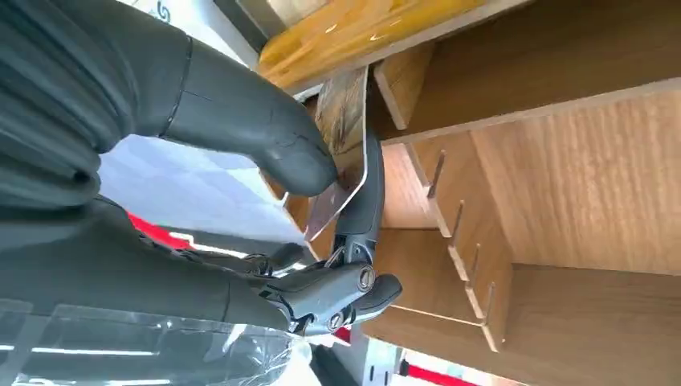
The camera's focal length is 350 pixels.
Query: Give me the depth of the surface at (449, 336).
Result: 24.9 cm.
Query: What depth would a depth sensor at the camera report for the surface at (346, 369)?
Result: 119.7 cm.
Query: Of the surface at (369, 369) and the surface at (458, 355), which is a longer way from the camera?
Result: The surface at (369, 369).
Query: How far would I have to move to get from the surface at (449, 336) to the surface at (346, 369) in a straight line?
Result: 107.4 cm.
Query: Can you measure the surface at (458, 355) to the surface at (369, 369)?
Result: 106.2 cm.
